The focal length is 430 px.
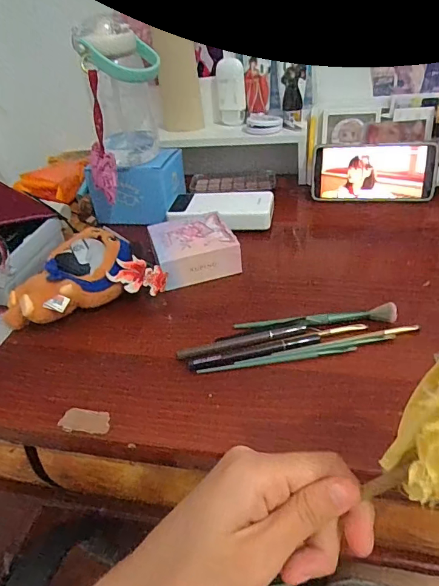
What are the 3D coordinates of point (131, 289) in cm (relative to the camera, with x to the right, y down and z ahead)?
(-9.4, -0.4, 46.0)

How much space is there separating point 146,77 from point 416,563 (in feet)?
1.992

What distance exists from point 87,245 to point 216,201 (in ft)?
0.685

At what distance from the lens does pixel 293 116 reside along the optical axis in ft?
2.291

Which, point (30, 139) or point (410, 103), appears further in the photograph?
point (30, 139)

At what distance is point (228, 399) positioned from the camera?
37.6 centimetres

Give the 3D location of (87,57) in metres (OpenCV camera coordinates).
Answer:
(-0.153, -0.273, 0.500)

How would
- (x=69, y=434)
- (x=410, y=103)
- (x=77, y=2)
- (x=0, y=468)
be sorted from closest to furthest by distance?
(x=69, y=434), (x=0, y=468), (x=410, y=103), (x=77, y=2)

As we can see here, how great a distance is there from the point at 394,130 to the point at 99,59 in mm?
454

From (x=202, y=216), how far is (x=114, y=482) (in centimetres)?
32.3

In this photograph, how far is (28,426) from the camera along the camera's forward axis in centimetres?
39.6

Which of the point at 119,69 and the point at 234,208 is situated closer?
the point at 119,69

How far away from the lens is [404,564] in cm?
42.3

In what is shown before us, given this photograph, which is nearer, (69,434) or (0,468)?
(69,434)

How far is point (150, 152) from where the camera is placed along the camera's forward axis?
1.969 feet

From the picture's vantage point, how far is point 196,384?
0.387 meters

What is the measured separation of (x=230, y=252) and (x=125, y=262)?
0.119 meters

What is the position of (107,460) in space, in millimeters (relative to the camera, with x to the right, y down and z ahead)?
(-108, 160, 413)

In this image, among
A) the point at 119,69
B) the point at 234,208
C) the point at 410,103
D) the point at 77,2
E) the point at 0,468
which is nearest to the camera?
the point at 0,468

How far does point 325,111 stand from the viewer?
2.280 ft

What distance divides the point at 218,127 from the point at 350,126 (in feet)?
0.723

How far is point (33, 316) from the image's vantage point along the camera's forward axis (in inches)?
16.73

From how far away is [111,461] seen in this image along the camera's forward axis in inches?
16.29
